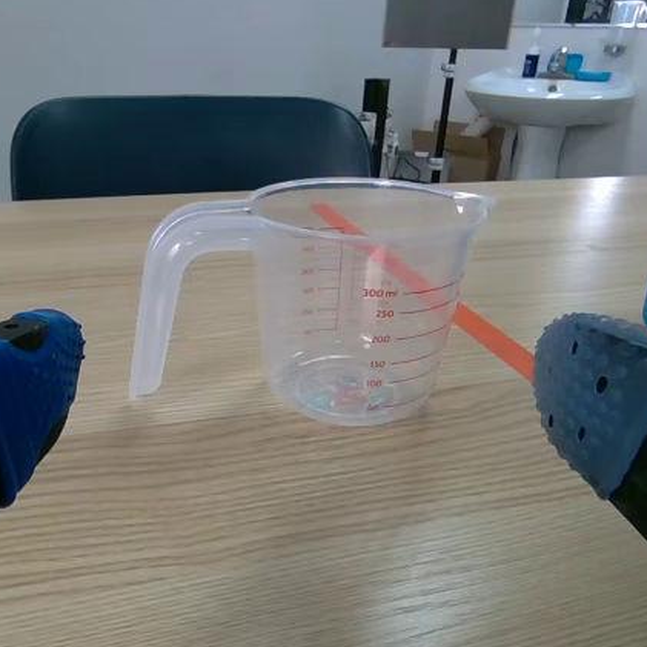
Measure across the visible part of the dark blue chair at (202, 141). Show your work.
Real size ~ 42.7 cm
Endpoints: (12, 150), (366, 135)
Apparent size = sqrt((366 - 12)**2 + (150 - 135)**2) = 354 px
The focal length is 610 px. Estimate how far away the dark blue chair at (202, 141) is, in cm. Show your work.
Depth = focal length * real size / apparent size = 610 * 42.7 / 354 = 73.6 cm
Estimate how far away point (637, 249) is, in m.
0.479
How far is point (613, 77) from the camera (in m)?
2.133
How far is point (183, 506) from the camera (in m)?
0.207
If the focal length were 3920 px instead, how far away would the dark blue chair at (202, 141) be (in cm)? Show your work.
Depth = focal length * real size / apparent size = 3920 * 42.7 / 354 = 472.8 cm
